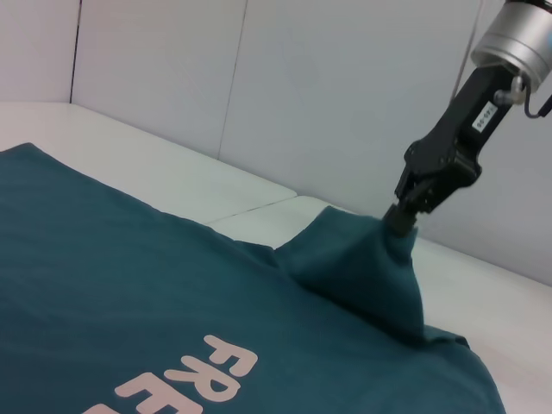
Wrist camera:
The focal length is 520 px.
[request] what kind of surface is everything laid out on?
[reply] It's a plain white, flat surface with pale panels behind it.
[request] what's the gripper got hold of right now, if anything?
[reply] It's pinching a raised fold of dark teal fabric.
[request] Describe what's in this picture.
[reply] A black robot gripper on a silver arm is lifting part of a dark teal garment with pale pink lettering, which is spread on a white surface in front of pale panels.
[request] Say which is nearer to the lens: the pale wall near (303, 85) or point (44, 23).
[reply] pale wall near (303, 85)
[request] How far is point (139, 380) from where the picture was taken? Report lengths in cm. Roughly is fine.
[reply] 35
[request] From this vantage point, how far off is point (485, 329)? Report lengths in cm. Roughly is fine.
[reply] 57
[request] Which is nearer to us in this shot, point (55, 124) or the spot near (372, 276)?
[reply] spot near (372, 276)
